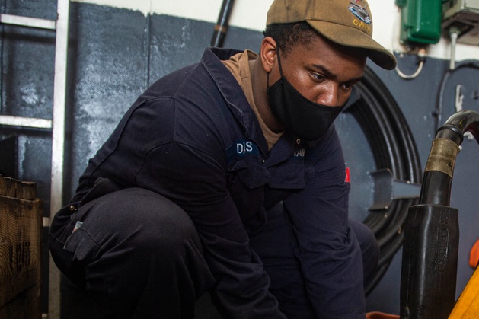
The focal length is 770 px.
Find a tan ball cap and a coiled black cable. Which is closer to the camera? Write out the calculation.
Tan ball cap: at (330, 13), depth ~ 133.0 cm
Coiled black cable: at (390, 157), depth ~ 230.9 cm
Compare the depths: 133.0 < 230.9
Closer: tan ball cap
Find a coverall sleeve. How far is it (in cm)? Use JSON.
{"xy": [227, 251], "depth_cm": 140.9}
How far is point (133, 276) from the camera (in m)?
1.32
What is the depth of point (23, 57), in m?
2.05
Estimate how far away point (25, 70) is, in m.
2.06
